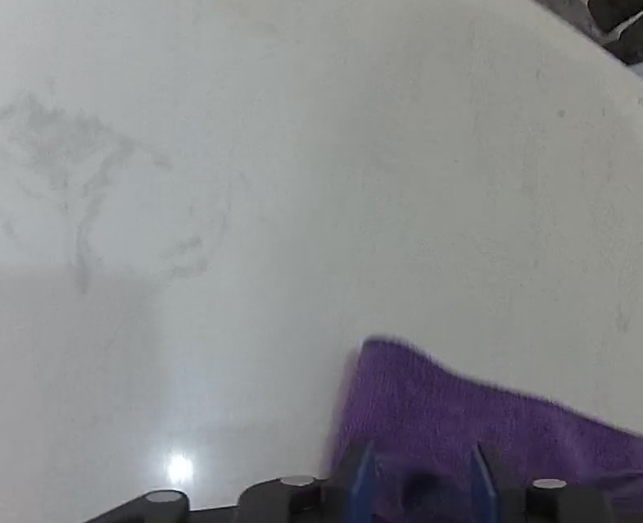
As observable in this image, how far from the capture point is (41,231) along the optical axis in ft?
0.678

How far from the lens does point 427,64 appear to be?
0.334 metres

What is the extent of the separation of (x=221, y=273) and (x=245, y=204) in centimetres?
3.3

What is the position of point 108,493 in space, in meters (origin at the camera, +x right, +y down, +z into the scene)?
(-0.070, 0.071, 0.178)

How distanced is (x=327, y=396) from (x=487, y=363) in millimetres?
79

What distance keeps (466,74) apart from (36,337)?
27.1cm

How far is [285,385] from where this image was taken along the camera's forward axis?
0.219 metres

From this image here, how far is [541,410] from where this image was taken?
0.252m

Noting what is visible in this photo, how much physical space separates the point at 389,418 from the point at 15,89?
20.0 centimetres

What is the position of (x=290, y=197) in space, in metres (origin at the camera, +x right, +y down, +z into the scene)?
(-0.013, -0.026, 0.256)

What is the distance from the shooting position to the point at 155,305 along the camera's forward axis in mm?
213

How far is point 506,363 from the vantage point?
0.263 meters

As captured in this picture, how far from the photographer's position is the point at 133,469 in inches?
7.26

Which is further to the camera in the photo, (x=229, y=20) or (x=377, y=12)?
(x=377, y=12)

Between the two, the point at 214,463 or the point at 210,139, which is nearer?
the point at 214,463

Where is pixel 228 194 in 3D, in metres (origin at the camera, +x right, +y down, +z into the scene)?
(-0.038, -0.027, 0.245)

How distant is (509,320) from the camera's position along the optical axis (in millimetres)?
275

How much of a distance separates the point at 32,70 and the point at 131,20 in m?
0.055

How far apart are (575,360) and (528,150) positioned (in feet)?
0.417

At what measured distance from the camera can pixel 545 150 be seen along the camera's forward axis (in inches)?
13.58

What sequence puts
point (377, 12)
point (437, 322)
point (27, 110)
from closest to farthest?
point (27, 110), point (437, 322), point (377, 12)

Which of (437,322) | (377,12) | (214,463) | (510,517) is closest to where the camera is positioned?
(510,517)

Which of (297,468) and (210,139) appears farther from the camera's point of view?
(210,139)
